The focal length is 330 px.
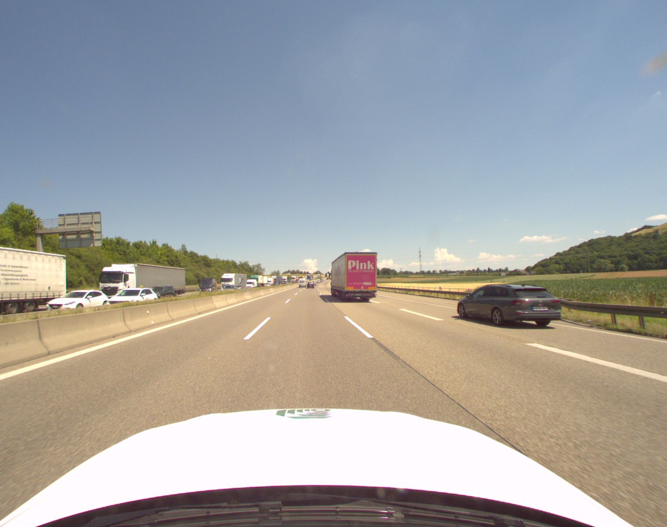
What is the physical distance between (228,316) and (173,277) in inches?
1252

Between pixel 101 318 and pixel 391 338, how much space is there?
332 inches

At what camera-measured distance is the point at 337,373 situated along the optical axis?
5584mm

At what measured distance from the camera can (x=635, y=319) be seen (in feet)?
41.8

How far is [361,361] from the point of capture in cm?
661

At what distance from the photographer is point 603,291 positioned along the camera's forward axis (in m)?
25.3

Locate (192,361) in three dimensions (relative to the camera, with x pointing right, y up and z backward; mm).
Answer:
(-2876, -1959, -6400)

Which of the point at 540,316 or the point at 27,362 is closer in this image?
the point at 27,362

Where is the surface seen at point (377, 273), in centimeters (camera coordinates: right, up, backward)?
(321, -77, -2585)

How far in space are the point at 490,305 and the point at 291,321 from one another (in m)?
7.63

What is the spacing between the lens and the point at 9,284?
18.5 metres

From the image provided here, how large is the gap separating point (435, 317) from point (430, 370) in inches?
381

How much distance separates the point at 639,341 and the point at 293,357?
8.86m

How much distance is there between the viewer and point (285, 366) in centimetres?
614

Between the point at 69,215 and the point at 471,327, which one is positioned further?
the point at 69,215

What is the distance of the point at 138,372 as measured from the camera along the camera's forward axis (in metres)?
5.54

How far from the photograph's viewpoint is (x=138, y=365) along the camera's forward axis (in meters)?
6.08

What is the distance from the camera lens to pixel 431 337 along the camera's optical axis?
9.62 meters

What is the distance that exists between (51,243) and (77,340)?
5723 cm

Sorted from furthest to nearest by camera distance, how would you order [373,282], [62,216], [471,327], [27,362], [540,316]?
[62,216] → [373,282] → [471,327] → [540,316] → [27,362]

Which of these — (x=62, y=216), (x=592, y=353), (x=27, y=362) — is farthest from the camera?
(x=62, y=216)

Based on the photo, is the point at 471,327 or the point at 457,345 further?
the point at 471,327

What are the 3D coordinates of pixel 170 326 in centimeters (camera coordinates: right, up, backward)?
(-624, -237, -1203)
